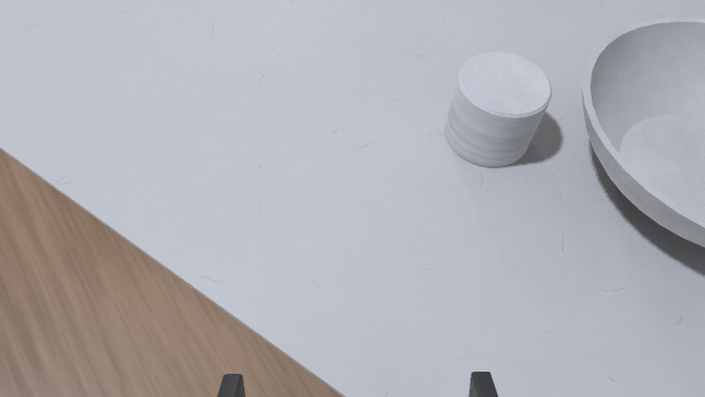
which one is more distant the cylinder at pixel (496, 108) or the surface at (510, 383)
Looks like the cylinder at pixel (496, 108).
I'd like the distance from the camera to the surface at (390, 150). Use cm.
The surface at (390, 150) sits about 23.4 cm away.
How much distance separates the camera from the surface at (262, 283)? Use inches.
Close to 7.6 in.
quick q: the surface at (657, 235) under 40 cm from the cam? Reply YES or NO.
YES
